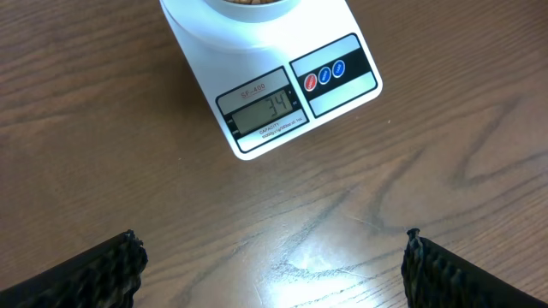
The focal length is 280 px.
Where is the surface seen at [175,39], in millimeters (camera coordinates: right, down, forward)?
(-96, -109, 264)

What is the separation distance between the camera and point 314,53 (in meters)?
0.249

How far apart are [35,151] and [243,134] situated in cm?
19.2

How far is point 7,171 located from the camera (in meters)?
0.249

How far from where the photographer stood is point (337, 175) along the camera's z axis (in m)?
0.266

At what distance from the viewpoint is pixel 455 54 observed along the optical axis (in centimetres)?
27.9

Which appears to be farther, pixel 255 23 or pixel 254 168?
pixel 254 168

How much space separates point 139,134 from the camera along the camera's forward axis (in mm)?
257

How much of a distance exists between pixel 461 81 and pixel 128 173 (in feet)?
1.104

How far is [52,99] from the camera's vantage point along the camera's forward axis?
254 millimetres

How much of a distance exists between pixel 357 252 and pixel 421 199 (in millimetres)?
82

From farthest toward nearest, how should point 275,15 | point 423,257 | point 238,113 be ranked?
point 238,113 > point 275,15 > point 423,257

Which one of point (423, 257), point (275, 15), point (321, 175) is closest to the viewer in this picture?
point (423, 257)

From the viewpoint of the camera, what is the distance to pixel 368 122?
0.270 metres

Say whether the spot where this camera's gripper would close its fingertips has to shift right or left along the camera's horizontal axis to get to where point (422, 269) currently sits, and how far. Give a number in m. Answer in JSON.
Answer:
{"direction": "right", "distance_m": 0.047}

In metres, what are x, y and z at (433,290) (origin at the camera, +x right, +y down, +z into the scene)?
(0.047, 0.041, 0.082)

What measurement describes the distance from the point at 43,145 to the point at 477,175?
1.364 feet

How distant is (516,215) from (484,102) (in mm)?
118

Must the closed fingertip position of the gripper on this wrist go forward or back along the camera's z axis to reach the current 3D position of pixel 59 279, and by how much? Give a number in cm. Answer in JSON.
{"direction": "back", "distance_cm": 3.2}

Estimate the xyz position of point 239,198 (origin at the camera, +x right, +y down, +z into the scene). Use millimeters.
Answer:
(-35, 42, 260)

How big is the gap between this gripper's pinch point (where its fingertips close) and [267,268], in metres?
0.179

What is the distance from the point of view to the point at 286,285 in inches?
10.18

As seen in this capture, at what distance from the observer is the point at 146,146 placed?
0.844 feet

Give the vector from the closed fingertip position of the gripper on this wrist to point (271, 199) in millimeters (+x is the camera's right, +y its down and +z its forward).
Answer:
(-4, 9, 166)

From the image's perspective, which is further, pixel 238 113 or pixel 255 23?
pixel 238 113

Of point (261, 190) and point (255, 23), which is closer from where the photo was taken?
point (255, 23)

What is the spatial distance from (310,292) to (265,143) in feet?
0.478
